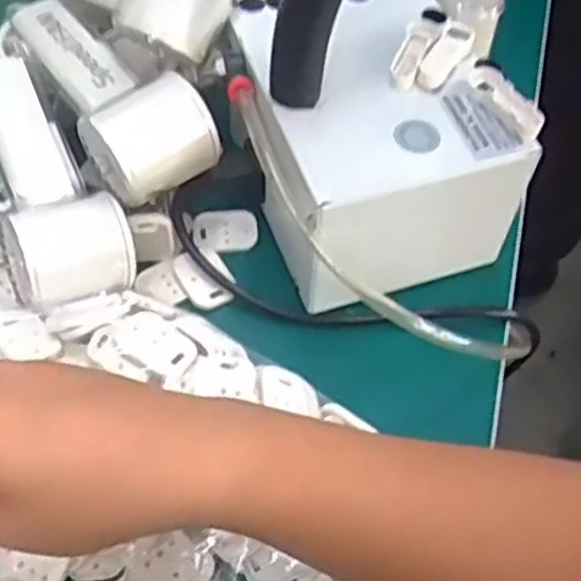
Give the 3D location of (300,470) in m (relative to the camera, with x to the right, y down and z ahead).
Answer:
(0.004, 0.066, 0.288)

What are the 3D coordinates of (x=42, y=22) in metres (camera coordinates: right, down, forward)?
(-0.147, -0.159, 0.467)

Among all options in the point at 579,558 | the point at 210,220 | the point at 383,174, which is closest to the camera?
the point at 579,558

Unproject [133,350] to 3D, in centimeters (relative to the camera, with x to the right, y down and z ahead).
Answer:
(-7.8, 3.0, 39.3)

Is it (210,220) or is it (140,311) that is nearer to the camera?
(140,311)

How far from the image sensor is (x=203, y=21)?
433 millimetres

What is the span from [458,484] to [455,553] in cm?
2.5

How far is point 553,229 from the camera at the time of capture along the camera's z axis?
121.6cm

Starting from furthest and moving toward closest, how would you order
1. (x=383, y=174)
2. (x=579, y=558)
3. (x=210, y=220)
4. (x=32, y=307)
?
(x=210, y=220) > (x=32, y=307) > (x=383, y=174) > (x=579, y=558)

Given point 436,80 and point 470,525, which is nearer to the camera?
point 470,525

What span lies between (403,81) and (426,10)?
0.069 meters

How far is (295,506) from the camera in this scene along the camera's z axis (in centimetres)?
28.8

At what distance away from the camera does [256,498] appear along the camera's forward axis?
287mm

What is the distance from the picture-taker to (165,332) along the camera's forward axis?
0.402 meters

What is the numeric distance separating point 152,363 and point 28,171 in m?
0.136

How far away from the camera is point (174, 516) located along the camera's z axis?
0.284 meters

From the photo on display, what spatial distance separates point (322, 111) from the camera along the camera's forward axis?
0.415 meters

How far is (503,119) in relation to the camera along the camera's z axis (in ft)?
1.347

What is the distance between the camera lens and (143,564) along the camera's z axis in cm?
37.4

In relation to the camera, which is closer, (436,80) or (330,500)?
(330,500)

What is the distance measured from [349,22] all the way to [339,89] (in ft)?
0.182

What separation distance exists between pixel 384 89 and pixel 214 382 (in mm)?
183

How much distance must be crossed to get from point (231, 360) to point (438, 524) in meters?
0.152
